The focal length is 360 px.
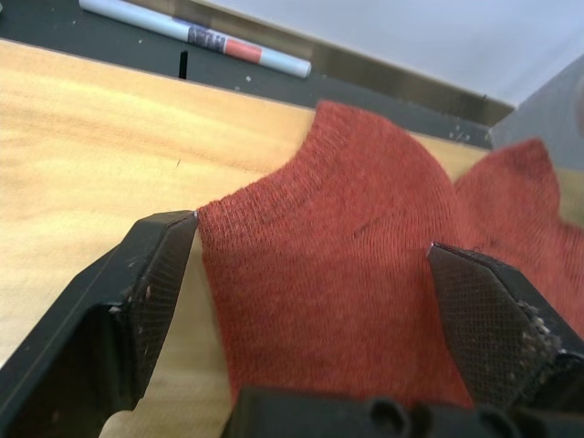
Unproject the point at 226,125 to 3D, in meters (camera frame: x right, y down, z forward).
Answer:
(-0.023, -0.033, 0.125)

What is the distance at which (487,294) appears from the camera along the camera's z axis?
0.079m

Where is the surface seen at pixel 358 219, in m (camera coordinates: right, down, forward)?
(0.021, 0.000, 0.117)

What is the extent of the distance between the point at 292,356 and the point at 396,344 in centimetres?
3.1

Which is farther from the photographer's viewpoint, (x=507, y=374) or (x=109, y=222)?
(x=109, y=222)

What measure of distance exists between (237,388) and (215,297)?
24 mm

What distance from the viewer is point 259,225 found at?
10.7 centimetres

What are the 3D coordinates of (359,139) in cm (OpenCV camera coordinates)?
(2.3, -2.9, 12.6)

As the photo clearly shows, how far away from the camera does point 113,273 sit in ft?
0.216

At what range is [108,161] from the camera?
0.364 feet

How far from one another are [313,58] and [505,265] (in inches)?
33.98

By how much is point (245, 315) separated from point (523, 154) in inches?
5.26

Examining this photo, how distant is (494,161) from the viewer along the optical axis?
14.7cm

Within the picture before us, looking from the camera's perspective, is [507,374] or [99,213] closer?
[507,374]

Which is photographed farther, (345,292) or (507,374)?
(345,292)

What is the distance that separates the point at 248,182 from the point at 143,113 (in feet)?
0.140

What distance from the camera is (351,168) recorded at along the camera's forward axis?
12.2 cm

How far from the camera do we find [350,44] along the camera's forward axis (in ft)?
2.676

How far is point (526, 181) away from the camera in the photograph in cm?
14.6

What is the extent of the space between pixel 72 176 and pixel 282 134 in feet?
0.222

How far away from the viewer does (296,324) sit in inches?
3.89
